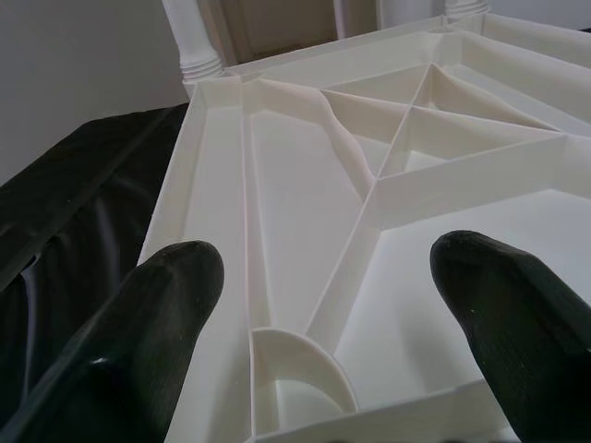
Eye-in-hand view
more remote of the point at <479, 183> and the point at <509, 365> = The point at <479, 183>
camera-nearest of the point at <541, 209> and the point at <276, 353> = The point at <276, 353>
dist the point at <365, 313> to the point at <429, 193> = 6.8 cm
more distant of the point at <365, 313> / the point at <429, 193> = The point at <429, 193>
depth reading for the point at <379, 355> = 12.7 cm
